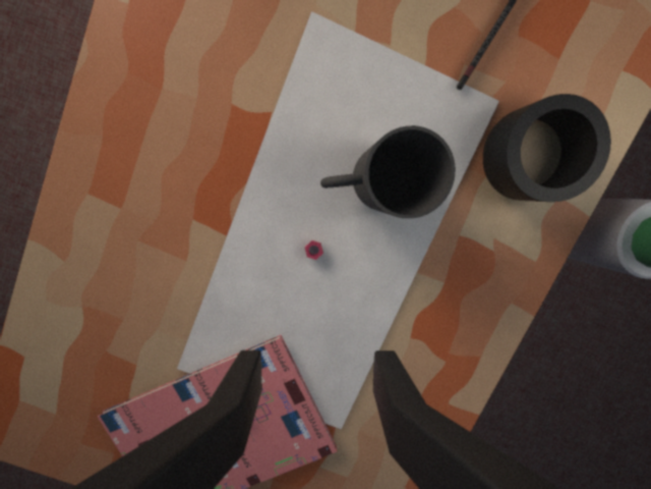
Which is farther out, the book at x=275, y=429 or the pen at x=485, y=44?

The more distant is the book.

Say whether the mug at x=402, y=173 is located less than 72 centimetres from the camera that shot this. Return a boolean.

true

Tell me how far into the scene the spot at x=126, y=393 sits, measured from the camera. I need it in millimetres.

Looks like 400 millimetres.

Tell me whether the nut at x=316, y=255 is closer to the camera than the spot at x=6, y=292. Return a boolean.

true

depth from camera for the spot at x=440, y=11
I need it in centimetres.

Around 33.3 centimetres.

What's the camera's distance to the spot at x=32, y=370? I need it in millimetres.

393 millimetres, roughly.

